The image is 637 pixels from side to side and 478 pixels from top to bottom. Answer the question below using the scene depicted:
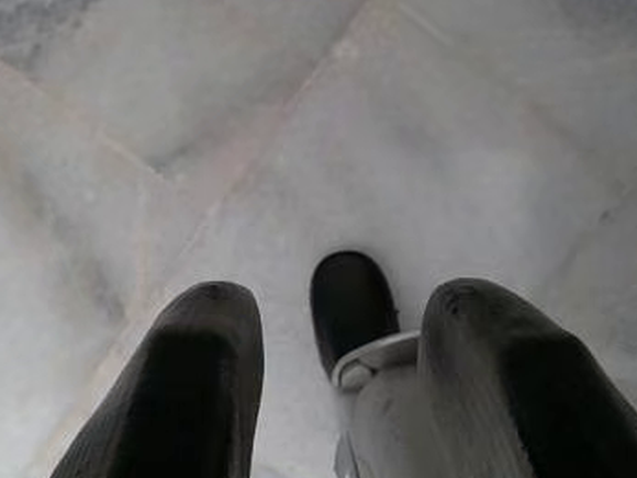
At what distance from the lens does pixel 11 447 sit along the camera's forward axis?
0.684 meters

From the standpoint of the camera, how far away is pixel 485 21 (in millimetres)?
667

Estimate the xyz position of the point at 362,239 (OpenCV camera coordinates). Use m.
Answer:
(0.038, 0.001, 0.669)

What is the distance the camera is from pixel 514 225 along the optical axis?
0.663 metres

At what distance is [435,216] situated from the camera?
2.187ft

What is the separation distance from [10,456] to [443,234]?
1.484ft

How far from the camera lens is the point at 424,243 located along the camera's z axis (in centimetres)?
66.7

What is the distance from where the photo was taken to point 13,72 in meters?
0.691

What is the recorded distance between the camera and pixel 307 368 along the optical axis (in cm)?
66.9

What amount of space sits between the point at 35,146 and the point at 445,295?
0.652 m

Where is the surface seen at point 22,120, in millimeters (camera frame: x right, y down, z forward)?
(-278, -111, 690)

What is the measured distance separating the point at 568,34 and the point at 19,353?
0.577 m

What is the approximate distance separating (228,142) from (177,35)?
110mm

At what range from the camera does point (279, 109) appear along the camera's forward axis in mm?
675

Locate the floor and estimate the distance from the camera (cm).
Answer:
[63, 89], 68.8 cm
